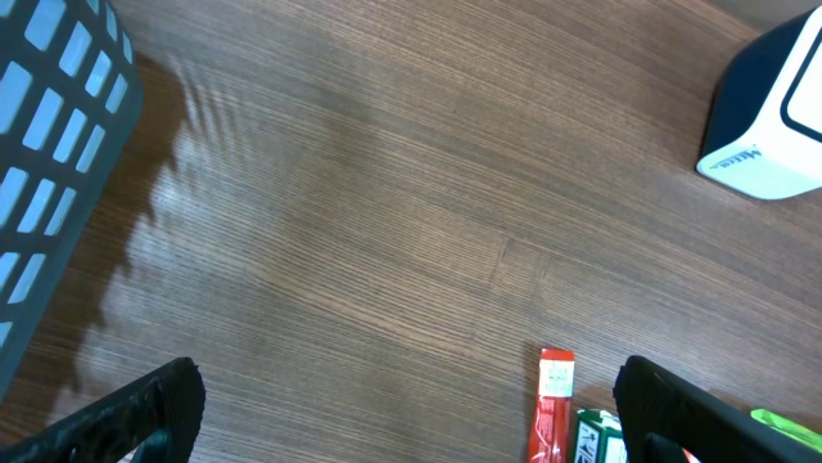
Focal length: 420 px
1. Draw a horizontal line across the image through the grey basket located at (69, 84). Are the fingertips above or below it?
below
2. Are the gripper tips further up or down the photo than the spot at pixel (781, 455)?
up
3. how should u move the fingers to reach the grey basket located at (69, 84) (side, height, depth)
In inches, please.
6.2 left; 2.0 up; 5.1 forward
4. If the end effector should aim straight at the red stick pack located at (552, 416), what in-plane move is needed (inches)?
4.0 right; 7.0 down
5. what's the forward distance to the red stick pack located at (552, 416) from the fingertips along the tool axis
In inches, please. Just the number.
5.5
